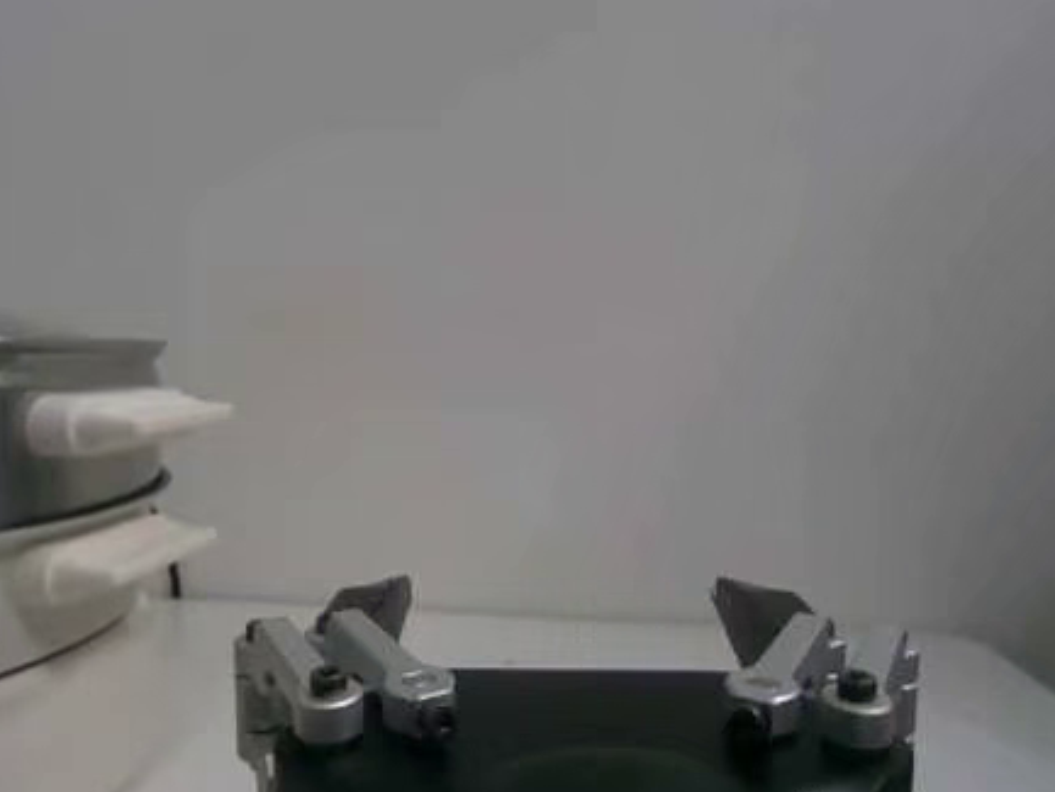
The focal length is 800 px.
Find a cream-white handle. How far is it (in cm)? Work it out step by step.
Position in the image: (84, 425)
Endpoints: (25, 427), (224, 416)
Size in the image = √((224 − 25)² + (427 − 416)²) = 199 px
Actual size ≈ 8.6 cm
Distance from the camera = focal length × actual size / size in the image = 800 × 8.6 / 199 = 34.6 cm
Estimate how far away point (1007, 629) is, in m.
0.648
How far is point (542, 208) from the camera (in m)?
0.629
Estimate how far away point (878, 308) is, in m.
0.625
